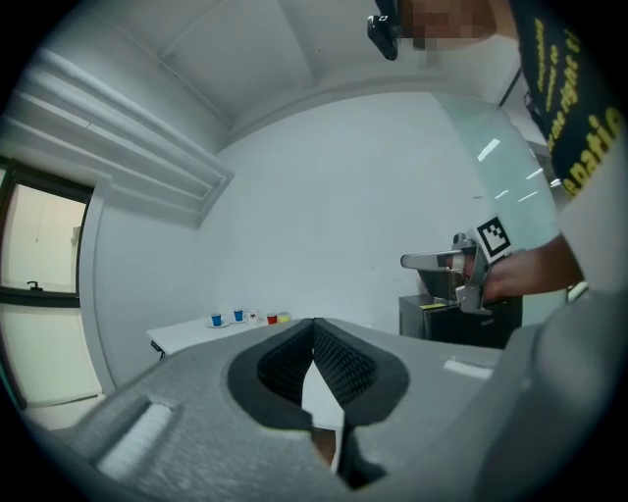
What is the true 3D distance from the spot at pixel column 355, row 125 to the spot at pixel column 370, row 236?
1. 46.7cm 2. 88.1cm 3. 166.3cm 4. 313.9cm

2

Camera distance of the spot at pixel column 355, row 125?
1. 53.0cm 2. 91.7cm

2

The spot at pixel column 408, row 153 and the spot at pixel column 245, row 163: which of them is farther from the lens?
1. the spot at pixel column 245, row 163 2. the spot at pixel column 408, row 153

1

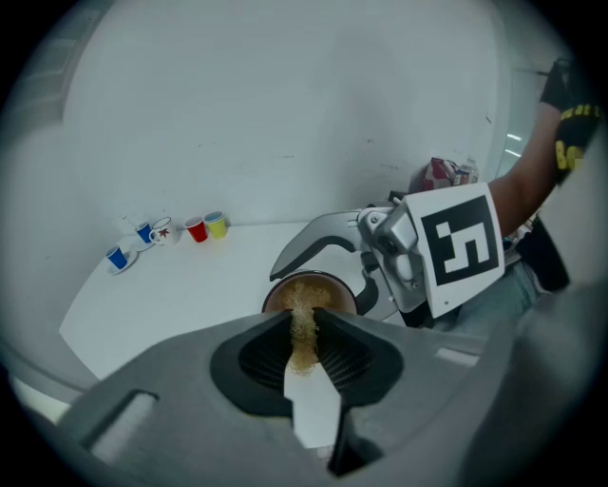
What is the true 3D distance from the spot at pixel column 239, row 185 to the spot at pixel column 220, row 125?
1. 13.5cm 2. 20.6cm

2

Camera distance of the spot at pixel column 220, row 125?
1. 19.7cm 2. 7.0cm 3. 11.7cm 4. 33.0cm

4

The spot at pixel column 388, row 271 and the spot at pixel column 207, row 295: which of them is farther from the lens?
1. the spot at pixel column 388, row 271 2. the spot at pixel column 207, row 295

2

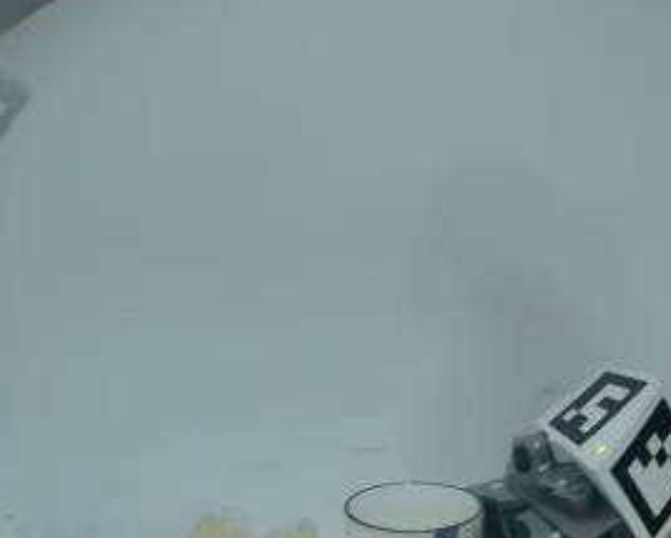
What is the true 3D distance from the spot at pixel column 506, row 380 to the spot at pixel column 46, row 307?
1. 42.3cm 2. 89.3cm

2

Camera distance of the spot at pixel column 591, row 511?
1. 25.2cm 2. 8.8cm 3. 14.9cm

3

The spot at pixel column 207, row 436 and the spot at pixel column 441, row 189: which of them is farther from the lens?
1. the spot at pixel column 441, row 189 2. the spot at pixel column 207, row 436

1

